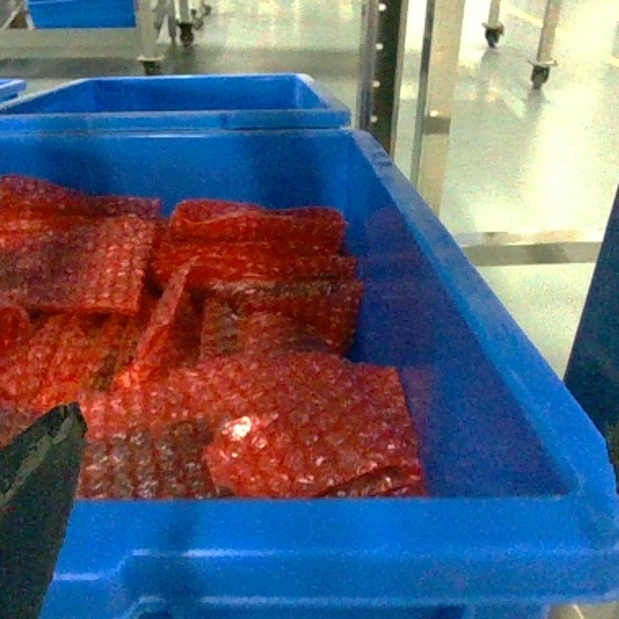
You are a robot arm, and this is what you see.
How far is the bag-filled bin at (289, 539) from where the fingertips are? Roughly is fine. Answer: 0.05 m
